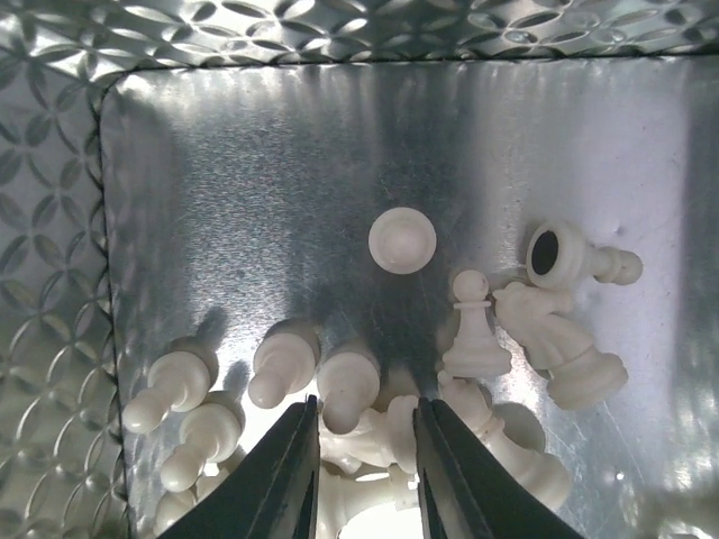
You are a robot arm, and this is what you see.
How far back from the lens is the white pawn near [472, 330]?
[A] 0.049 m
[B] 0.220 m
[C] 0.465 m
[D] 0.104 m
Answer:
[D]
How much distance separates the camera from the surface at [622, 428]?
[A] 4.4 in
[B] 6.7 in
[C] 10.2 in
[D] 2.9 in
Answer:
[A]
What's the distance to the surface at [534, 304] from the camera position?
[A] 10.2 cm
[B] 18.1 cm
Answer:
[A]
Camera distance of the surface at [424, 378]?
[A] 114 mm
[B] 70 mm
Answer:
[A]
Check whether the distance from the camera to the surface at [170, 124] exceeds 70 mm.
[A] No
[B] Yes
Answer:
[B]
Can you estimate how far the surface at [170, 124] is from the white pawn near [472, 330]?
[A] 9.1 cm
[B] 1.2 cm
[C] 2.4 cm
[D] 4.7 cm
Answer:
[A]
